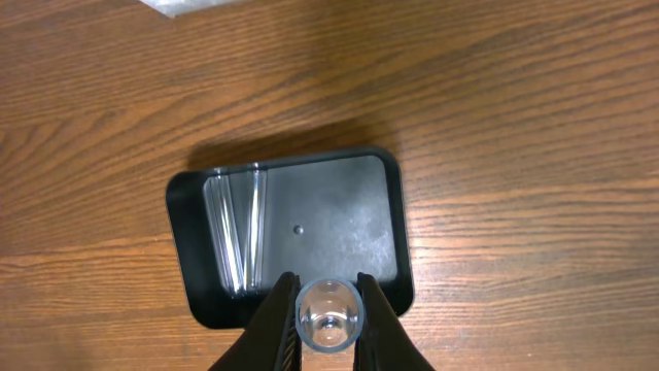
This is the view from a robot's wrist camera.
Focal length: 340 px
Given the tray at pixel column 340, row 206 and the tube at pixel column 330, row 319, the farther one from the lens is the tray.
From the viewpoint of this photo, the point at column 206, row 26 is 28.6 centimetres away.
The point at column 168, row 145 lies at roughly 30.8 centimetres from the camera.
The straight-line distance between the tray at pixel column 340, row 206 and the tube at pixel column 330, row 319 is 20.6 centimetres.
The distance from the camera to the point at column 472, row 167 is 26.9 centimetres.
